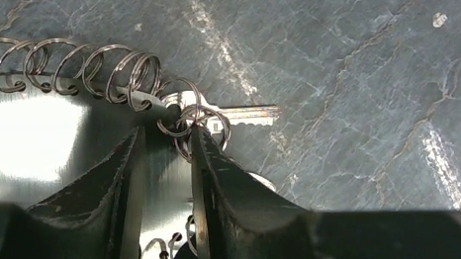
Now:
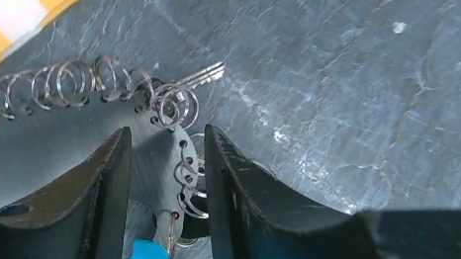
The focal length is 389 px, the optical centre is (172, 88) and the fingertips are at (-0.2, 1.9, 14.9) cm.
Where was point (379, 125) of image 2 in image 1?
[388, 132]
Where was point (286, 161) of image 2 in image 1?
[277, 164]
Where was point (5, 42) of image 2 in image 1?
out of view
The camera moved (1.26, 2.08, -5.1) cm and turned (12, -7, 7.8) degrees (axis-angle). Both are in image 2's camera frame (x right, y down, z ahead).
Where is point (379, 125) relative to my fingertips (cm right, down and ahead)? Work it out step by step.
Same point in image 1: (388, 132)
Lens distortion: small
Without the rotation = (388, 132) rotated by (-12, 7, -7.8) degrees = (476, 187)
Parallax in x = 476 − 379 = 97 px
Pixels from centre = 476 − 172 = 304 px
Depth = (focal length × move right − pixels from centre × move ahead) ÷ parallax = (389 × 1.26 − 304 × (-5.1)) ÷ 97 = (490.14 − (-1550.4)) ÷ 97 = 2040.54 ÷ 97 = 21.0 cm
Right of the camera = (x − centre x) × depth ÷ focal length = (379 − 172) × 21.0 ÷ 389 = 11.2 cm
Down from the camera = (y − centre y) × depth ÷ focal length = (125 − 88) × 21.0 ÷ 389 = 2.0 cm
From the fingertips = (right, down, depth) − fingertips = (11.2, 2.0, 21.0) − (-0.2, 1.9, 14.9) = (11.4, 0.1, 6.1) cm
Between the fingers? no
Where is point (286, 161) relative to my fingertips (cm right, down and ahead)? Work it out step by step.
Same point in image 1: (277, 164)
Lens distortion: small
Without the rotation = (277, 164) rotated by (-12, 7, -7.8) degrees = (355, 238)
Parallax in y = 238 − 161 = 77 px
Pixels from centre = 238 − 88 = 150 px
Depth = (focal length × move down − pixels from centre × move ahead) ÷ parallax = (389 × 2.08 − 150 × (-5.1)) ÷ 77 = (809.12 − (-765)) ÷ 77 = 1574.12 ÷ 77 = 20.4 cm
Right of the camera = (x − centre x) × depth ÷ focal length = (286 − 172) × 20.4 ÷ 389 = 6.0 cm
Down from the camera = (y − centre y) × depth ÷ focal length = (161 − 88) × 20.4 ÷ 389 = 3.8 cm
From the fingertips = (right, down, depth) − fingertips = (6.0, 3.8, 20.4) − (-0.2, 1.9, 14.9) = (6.2, 1.9, 5.5) cm
Between the fingers? no
